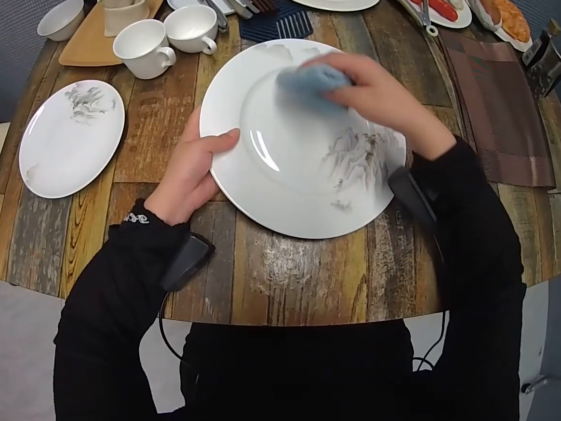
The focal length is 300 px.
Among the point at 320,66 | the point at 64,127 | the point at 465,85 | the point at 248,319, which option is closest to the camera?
the point at 320,66

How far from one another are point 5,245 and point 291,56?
1.654 ft

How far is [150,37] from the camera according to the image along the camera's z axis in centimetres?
32.7

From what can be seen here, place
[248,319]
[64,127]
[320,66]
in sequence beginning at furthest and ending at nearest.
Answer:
1. [64,127]
2. [248,319]
3. [320,66]

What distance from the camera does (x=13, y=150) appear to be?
1.124 feet

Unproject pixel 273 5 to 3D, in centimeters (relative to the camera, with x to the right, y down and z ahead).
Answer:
(0.8, -32.4, 39.9)

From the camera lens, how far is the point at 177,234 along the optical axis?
0.913 ft

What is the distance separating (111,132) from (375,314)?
413 millimetres

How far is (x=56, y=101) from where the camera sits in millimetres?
354

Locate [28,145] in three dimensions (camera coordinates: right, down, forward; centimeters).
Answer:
(-38.2, -9.2, 32.9)

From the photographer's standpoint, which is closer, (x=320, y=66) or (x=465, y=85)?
(x=320, y=66)

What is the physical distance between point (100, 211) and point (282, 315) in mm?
258

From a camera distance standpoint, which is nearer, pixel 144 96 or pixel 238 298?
pixel 238 298

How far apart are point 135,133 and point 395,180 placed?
0.331 m

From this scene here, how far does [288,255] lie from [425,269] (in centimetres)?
17.4

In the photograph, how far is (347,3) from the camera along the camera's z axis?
0.434 metres

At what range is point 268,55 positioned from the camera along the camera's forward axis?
1.132 feet

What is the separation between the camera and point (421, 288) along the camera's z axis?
0.325m

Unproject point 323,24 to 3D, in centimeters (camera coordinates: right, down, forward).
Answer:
(8.9, -29.9, 42.3)

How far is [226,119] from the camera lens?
1.066 feet

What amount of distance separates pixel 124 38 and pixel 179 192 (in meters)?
0.253

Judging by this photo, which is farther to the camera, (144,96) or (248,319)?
(144,96)

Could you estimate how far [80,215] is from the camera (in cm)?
32.6
